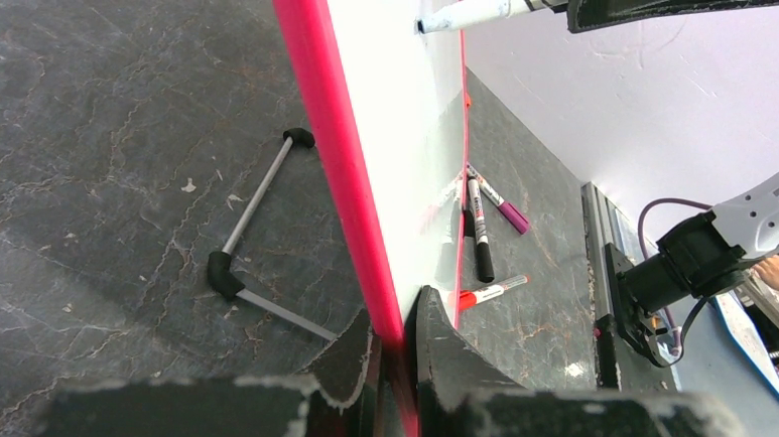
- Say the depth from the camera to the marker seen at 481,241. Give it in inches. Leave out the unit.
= 16
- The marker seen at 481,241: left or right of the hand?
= right
